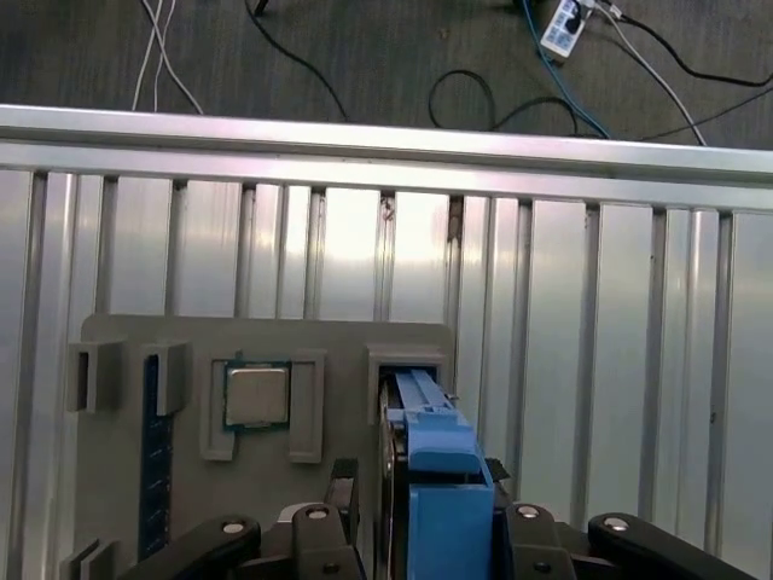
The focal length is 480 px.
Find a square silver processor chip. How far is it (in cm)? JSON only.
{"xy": [256, 392], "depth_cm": 25.5}
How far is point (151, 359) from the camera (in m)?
0.244
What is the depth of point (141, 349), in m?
0.242
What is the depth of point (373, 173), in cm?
27.8
